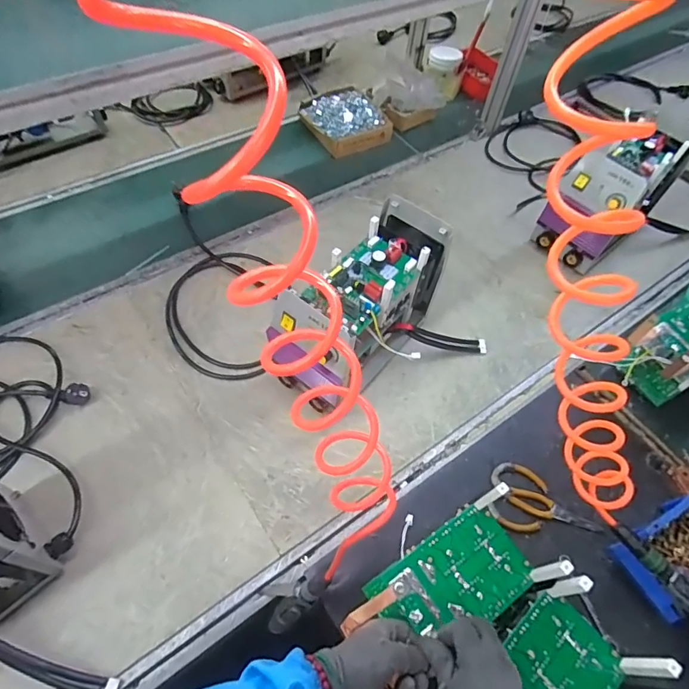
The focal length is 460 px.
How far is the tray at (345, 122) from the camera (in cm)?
123.0
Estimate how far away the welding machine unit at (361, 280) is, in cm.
79.8
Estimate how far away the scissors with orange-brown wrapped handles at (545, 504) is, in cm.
73.8
